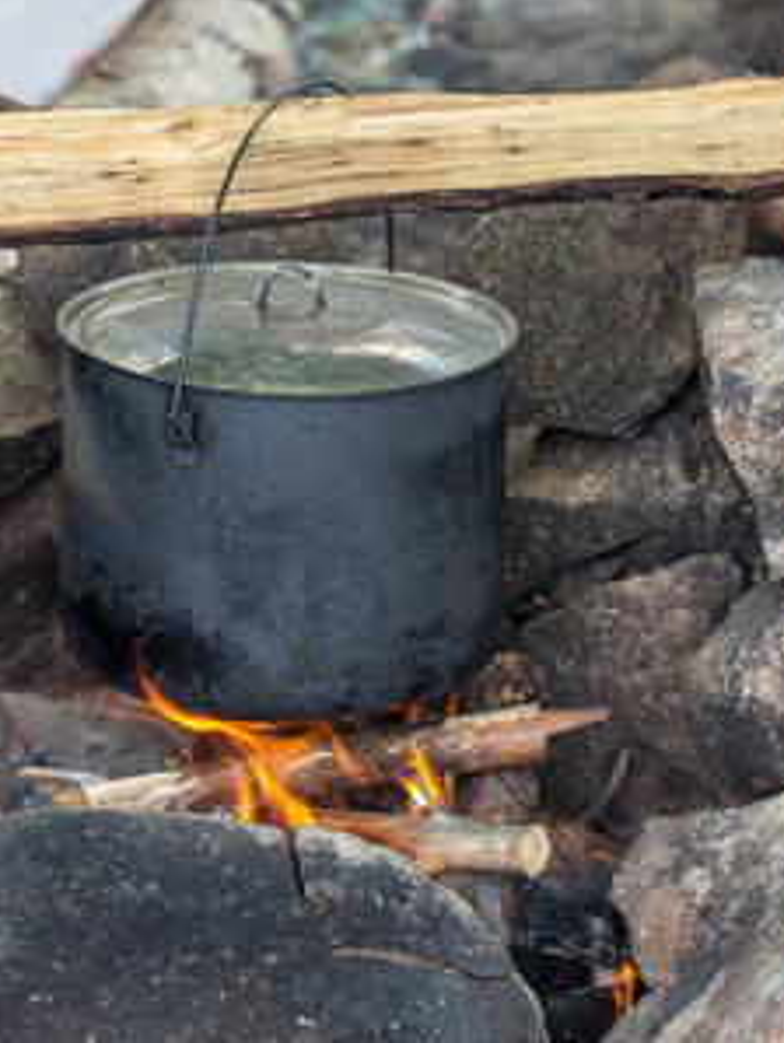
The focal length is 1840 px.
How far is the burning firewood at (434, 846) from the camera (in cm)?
270.3
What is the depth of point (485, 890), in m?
2.976
